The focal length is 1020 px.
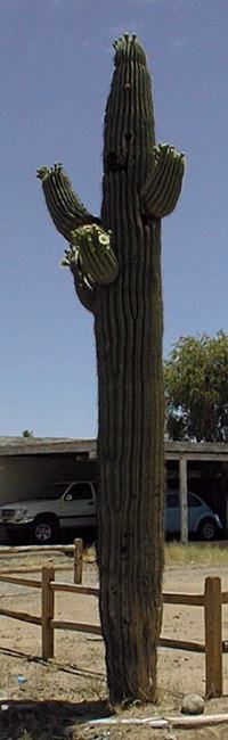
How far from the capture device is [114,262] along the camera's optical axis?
730 cm

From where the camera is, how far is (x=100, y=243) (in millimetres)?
7117

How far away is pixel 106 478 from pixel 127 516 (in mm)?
314

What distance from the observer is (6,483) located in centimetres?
2742

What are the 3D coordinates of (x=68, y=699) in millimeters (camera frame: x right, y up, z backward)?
(-352, -2580, -7945)

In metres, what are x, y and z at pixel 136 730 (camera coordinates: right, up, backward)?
(0.14, -2.34, -6.60)

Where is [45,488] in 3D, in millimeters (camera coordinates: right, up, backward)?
(-1939, -3350, -28578)

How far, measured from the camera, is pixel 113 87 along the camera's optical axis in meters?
7.74

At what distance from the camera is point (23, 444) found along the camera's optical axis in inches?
1013

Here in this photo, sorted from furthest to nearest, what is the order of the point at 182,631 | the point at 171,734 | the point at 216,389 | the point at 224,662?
the point at 216,389 > the point at 182,631 > the point at 224,662 > the point at 171,734

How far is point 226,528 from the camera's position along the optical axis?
29078 mm

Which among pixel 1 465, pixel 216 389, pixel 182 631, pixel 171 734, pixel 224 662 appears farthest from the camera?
pixel 216 389

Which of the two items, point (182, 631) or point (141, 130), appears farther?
point (182, 631)

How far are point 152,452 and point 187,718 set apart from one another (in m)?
1.81

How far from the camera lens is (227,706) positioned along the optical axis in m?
7.40

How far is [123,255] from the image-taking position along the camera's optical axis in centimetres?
749

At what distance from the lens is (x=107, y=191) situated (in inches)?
302

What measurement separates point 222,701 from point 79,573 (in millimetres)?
8695

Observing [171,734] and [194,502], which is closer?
[171,734]

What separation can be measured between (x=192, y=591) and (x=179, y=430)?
83.9 ft

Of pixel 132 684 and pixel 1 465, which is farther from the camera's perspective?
pixel 1 465

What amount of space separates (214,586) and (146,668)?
3.71ft

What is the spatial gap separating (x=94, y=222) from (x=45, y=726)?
12.1 feet
